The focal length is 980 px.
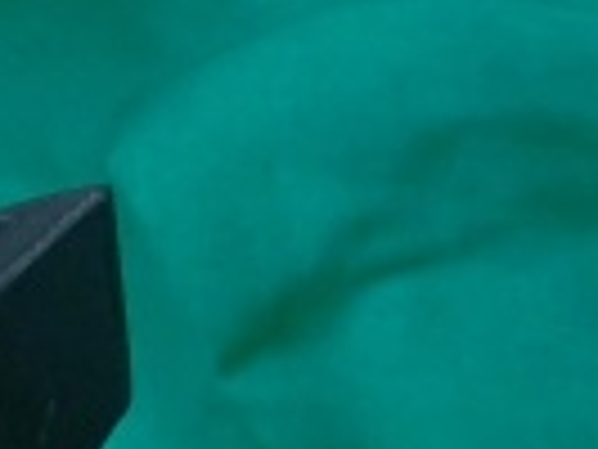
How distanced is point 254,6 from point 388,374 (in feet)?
0.294

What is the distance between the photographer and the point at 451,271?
0.503 feet

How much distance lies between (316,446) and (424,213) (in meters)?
0.039

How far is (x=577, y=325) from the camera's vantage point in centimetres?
14.8

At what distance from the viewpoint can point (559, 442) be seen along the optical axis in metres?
0.142

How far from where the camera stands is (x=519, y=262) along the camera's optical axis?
0.152 m

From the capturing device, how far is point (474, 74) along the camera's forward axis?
6.10 inches

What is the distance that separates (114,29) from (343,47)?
0.067 m

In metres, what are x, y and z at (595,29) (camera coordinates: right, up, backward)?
(0.051, 0.033, -0.160)

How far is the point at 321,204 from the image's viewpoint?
0.504 feet

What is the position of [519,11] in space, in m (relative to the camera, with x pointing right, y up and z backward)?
(0.037, 0.036, -0.159)

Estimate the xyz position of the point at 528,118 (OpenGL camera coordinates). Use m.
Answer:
(0.037, 0.017, -0.155)

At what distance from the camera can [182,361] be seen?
0.161 metres

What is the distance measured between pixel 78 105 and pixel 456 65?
0.263 feet

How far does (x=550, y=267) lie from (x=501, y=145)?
0.021 metres

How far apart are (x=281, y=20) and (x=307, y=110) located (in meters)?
0.053

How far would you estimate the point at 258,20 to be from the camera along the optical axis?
0.665 feet

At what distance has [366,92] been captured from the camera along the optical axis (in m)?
0.154
